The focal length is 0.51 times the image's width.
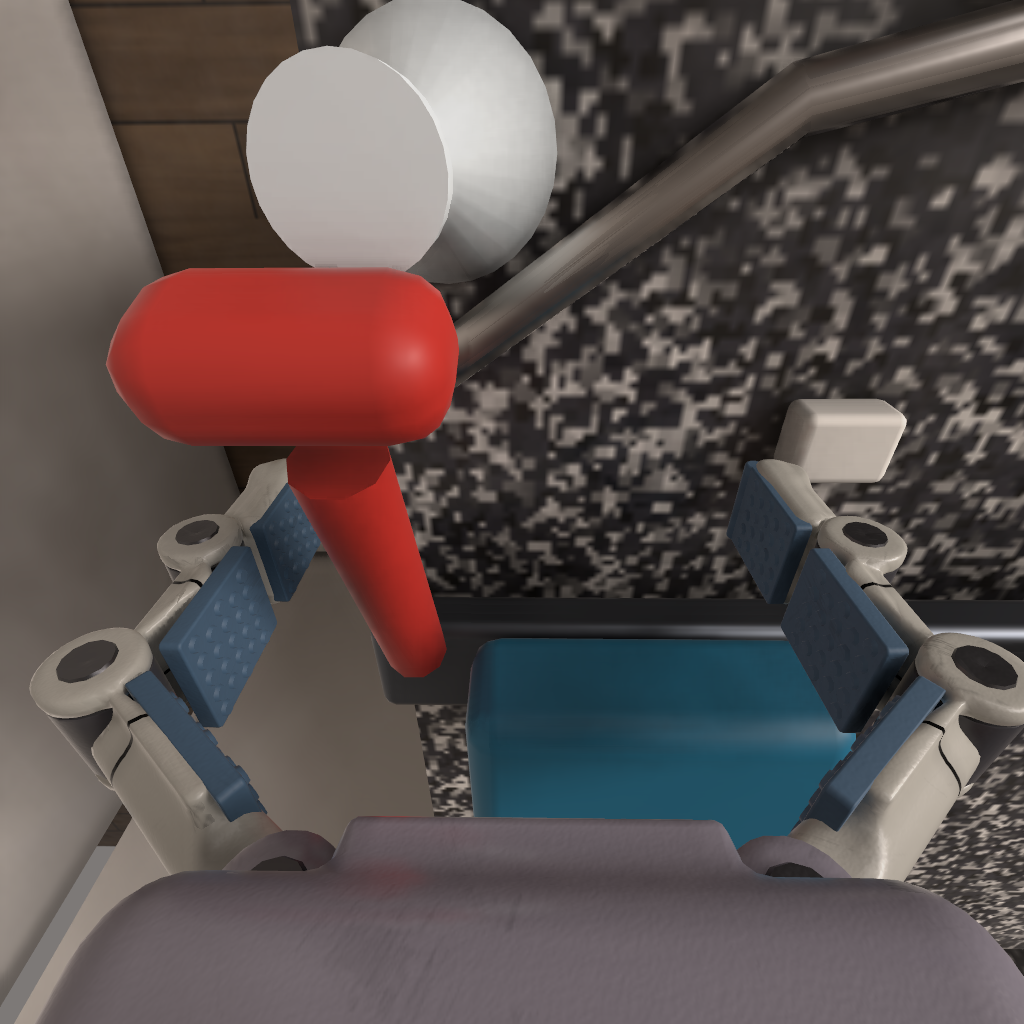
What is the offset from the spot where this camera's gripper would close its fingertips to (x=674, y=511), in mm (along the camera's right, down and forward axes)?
(51, 4, 42)

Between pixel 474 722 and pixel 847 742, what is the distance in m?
0.082

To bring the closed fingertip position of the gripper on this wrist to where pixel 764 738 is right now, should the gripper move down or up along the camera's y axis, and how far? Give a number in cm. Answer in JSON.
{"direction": "down", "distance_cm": 5.4}

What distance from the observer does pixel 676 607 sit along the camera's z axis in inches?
6.80

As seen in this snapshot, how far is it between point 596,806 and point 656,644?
0.042 metres

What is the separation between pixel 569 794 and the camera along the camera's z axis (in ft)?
0.423

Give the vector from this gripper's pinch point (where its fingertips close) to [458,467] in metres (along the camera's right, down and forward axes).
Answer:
(-0.021, -0.010, 0.034)

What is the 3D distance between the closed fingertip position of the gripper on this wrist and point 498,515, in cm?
4.6

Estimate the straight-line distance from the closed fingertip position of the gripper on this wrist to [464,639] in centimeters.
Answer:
5.5

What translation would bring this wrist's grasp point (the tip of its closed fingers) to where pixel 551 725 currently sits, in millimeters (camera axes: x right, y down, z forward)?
(5, 52, -20)

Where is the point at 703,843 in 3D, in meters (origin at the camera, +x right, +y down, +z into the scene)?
(0.018, 0.032, 0.052)

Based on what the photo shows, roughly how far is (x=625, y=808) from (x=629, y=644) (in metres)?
0.039

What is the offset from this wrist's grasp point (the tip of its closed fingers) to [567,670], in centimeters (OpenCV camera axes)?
(1.0, 4.3, -0.9)

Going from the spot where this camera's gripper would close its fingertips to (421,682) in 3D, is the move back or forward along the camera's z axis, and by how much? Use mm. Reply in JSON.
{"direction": "forward", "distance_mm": 39}

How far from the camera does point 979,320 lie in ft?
0.478

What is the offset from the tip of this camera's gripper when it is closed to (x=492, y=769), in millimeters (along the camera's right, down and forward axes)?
(-8, 63, -16)

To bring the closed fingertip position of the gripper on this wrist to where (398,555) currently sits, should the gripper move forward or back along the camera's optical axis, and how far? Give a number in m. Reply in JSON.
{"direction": "back", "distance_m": 0.043}

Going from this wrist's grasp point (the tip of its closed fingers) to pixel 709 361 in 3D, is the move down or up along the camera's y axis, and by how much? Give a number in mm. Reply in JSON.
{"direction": "up", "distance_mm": 38}

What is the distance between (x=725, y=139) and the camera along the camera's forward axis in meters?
0.113

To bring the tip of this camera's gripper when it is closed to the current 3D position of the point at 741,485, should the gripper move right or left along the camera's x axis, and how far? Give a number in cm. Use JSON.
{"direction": "right", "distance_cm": 5.3}
